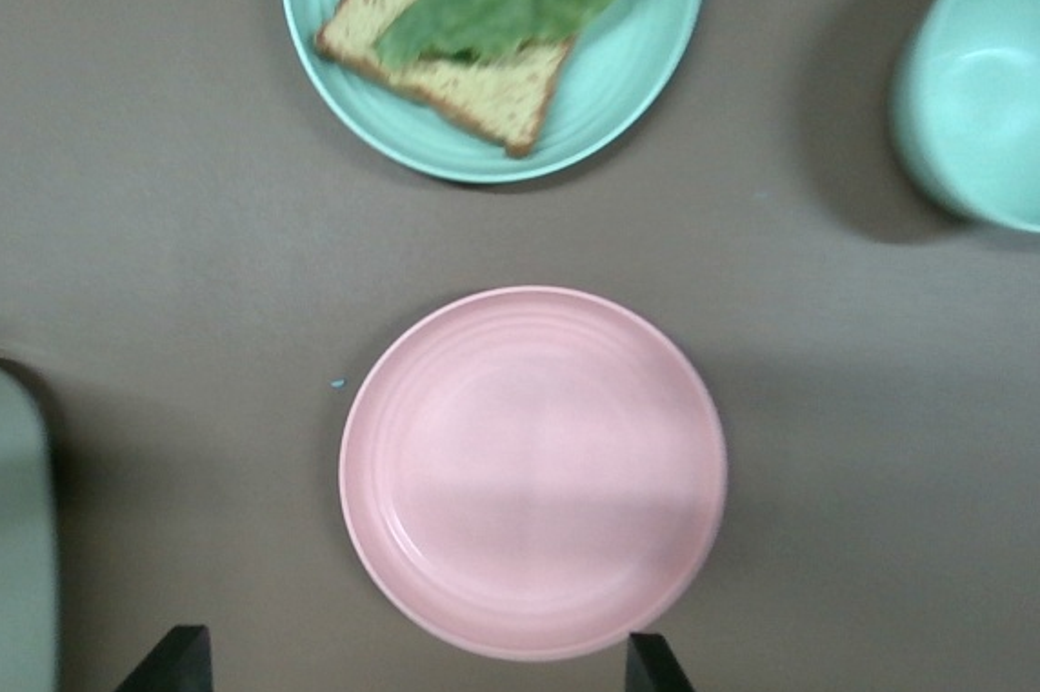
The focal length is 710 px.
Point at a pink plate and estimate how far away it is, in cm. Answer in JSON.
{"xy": [533, 451], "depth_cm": 38.7}
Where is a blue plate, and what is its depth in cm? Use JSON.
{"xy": [622, 64], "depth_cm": 34.7}
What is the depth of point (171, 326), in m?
0.382
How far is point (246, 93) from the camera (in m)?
0.363
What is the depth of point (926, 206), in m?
0.361
